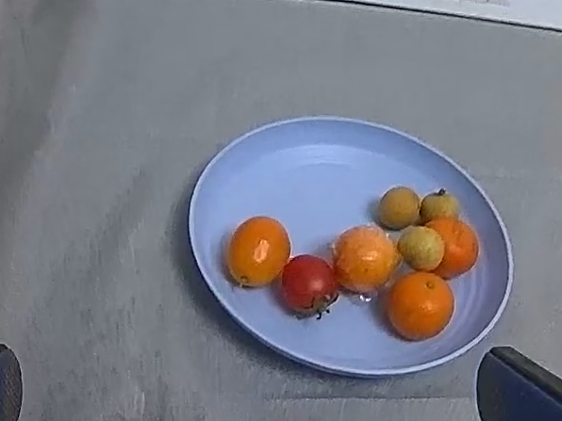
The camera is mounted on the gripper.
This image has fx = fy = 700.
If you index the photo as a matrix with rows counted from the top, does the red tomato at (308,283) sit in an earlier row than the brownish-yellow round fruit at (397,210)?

No.

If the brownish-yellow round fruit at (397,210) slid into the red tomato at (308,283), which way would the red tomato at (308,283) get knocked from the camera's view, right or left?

Left.

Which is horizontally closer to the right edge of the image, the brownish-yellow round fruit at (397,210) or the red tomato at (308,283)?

The brownish-yellow round fruit.

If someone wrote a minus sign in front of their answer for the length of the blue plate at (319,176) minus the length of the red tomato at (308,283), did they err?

Yes.

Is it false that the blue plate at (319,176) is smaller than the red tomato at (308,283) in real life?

Yes.

